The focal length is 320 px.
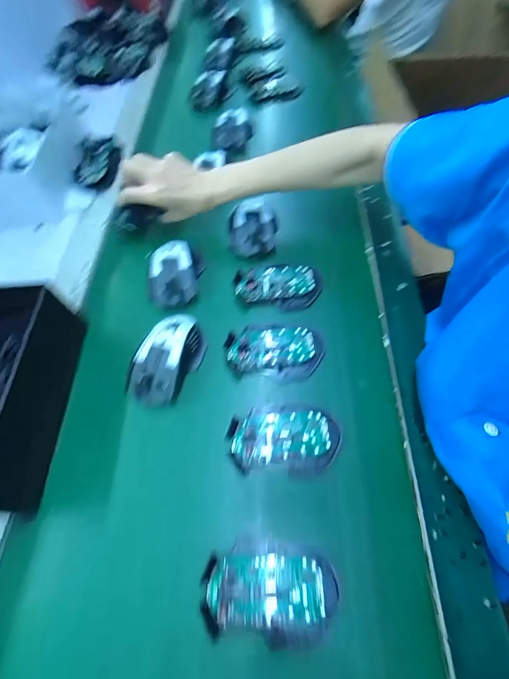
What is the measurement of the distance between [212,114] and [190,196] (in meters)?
0.351

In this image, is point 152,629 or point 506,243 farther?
point 152,629

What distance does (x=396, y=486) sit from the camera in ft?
1.089

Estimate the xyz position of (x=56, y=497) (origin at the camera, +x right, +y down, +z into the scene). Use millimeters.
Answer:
(-245, 195, 397)

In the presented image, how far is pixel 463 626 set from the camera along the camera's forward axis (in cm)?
27.1

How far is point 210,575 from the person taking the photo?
0.287m

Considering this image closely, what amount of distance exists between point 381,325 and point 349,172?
191mm

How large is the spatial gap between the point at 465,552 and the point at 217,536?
0.901ft

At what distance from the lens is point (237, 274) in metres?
0.447

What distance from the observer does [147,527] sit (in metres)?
0.410

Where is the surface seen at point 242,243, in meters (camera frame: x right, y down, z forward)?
(-0.018, -0.138, 0.461)

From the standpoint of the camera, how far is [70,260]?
47.4 cm

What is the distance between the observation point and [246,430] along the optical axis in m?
0.339

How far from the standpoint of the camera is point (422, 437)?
335mm

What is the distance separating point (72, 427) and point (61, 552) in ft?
0.476

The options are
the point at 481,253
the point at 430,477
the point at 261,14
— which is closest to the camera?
the point at 481,253

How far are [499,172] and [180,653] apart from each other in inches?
19.87

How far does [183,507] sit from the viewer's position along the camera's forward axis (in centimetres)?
43.4

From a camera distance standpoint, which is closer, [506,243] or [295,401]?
[506,243]

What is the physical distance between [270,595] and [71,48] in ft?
3.891

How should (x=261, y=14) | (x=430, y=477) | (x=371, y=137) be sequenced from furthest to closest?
(x=261, y=14), (x=371, y=137), (x=430, y=477)

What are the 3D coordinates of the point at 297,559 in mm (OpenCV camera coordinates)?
(38, 196, 288)
